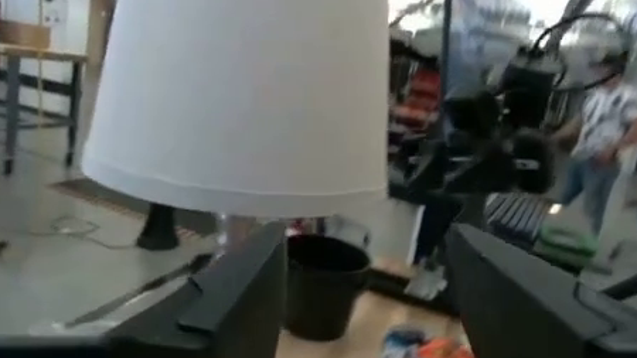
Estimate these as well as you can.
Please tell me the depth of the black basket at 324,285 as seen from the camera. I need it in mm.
634 millimeters
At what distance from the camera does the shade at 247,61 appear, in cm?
29.8 centimeters
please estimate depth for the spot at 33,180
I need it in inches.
141.2 inches
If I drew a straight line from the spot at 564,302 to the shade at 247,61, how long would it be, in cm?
26.3 centimeters
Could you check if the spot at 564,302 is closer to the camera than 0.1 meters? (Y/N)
Y
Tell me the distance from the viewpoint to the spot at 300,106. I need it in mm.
311 millimeters
